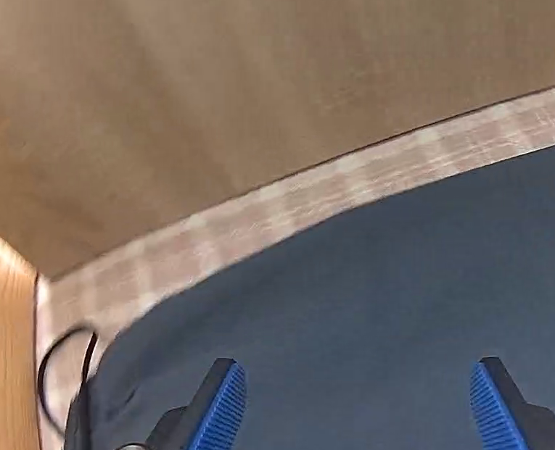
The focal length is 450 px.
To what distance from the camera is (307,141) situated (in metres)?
0.301

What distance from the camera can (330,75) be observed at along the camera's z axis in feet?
0.852

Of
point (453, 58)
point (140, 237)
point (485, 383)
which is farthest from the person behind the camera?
point (140, 237)

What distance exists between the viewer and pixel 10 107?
8.93 inches

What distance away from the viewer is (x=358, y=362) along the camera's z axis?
0.738 ft

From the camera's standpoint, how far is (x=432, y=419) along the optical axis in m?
0.197

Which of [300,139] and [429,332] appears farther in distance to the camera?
[300,139]

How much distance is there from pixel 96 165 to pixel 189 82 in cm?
8.8

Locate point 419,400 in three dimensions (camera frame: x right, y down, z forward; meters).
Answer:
(0.069, 0.089, 0.204)

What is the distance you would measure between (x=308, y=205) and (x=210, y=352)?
0.123 m

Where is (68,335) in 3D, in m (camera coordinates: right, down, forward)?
(-0.177, 0.088, 0.337)

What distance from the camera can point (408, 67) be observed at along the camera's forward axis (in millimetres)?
262

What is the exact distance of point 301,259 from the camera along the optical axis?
261 millimetres

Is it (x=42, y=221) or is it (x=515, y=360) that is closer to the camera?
(x=515, y=360)

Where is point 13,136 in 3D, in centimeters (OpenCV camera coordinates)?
(-16.8, -5.6, 24.3)

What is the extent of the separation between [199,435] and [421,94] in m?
0.261

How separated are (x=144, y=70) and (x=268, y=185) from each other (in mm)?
132

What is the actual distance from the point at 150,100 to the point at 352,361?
0.186 m

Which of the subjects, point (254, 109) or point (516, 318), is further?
point (254, 109)

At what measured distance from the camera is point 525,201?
0.740 feet

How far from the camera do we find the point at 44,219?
310mm

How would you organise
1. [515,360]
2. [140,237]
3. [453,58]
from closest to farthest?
[515,360] < [453,58] < [140,237]

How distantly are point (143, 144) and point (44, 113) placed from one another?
0.225 feet
